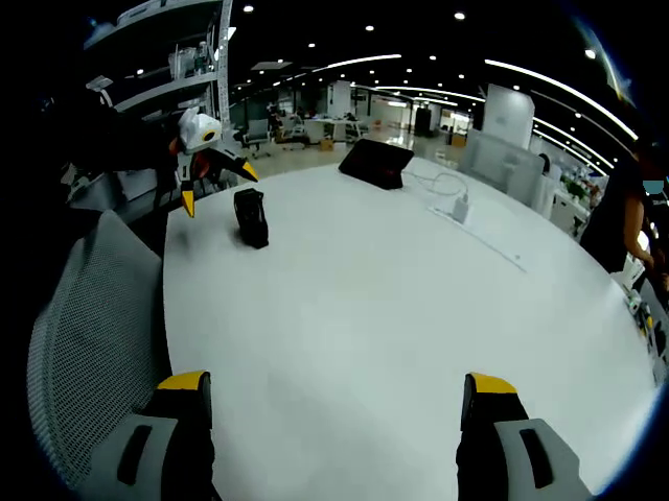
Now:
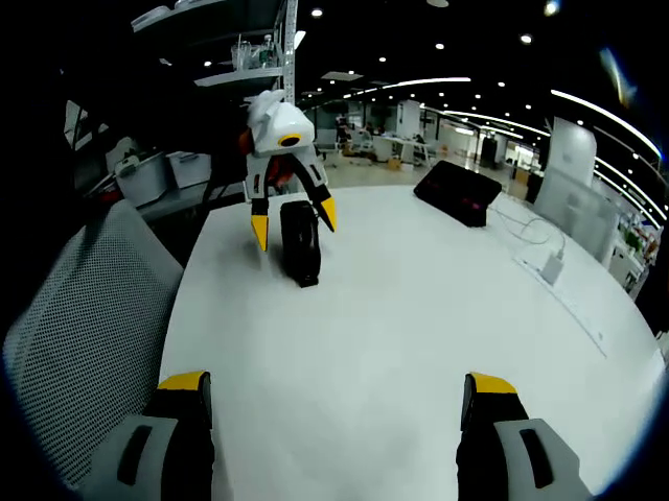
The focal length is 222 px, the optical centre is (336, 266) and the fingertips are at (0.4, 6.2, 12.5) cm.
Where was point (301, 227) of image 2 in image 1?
[248, 206]
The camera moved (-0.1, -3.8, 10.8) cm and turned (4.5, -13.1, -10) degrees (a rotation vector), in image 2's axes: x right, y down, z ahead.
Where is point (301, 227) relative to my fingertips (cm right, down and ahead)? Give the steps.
Same point in image 1: (248, 206)
Lens distortion: too large to triangulate
Depth ≈ 26.4 cm
Right of the camera ≈ -4.3 cm
Down from the camera ≈ -4.8 cm
Offset = (right, down, depth) − fingertips = (-4.3, -4.8, 26.4) − (0.4, 6.2, 12.5) = (-4.7, -11.0, 13.9) cm
Between the fingers? no
